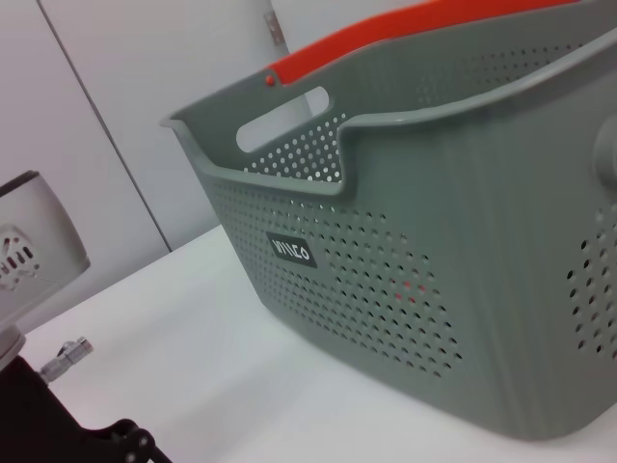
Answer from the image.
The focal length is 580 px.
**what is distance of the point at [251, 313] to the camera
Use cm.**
55.0 centimetres

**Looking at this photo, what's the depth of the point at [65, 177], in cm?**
73.9 centimetres

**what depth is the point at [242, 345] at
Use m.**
0.508 metres

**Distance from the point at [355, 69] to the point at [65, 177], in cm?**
40.1 centimetres

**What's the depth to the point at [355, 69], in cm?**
57.1 centimetres

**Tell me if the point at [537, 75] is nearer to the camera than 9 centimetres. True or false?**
false

